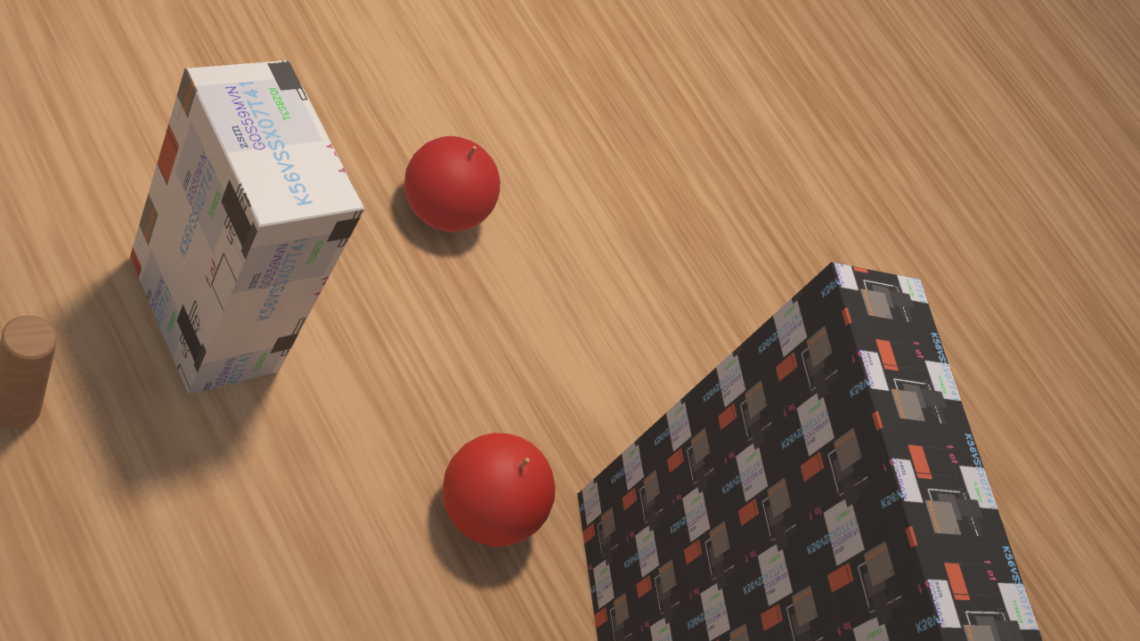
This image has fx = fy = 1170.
pixel (154, 419) vs the box at (240, 222) farther: pixel (154, 419)
farther from camera (pixel (432, 190) vs the cylinder at (25, 369)): pixel (432, 190)
d(the box at (240, 222), the cylinder at (25, 369)): 0.128 m
